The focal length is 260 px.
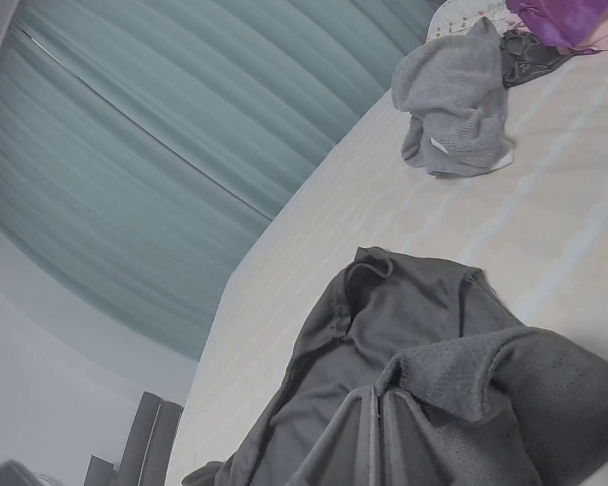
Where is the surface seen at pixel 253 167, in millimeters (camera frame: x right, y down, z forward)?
(-291, -422, 1499)

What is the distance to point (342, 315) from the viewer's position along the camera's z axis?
0.265 m

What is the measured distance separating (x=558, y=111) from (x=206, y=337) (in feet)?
8.221

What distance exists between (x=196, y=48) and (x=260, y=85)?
0.403 meters

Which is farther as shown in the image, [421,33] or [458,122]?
[421,33]

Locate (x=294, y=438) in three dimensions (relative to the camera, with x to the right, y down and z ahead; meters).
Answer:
(-0.021, 0.213, 0.253)

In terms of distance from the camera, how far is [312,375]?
292mm

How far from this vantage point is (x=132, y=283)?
6.417 feet

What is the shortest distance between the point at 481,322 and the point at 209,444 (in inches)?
22.45

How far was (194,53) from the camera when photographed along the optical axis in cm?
120.7

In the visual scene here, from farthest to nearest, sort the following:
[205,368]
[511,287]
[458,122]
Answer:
[205,368]
[458,122]
[511,287]

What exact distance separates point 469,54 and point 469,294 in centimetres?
31.7

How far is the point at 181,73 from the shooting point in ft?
4.128

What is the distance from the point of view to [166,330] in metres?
2.197

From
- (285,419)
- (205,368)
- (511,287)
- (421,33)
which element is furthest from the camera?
(421,33)

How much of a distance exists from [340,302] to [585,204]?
23.2cm

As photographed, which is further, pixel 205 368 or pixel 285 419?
pixel 205 368

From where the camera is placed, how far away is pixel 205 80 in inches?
50.34

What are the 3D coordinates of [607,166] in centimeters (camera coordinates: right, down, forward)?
(21.8, -6.3, 11.0)

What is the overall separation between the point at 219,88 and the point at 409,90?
4.268ft

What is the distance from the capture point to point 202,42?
118.0cm

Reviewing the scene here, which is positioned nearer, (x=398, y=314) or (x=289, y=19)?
(x=398, y=314)

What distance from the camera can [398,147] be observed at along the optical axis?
48.0 centimetres
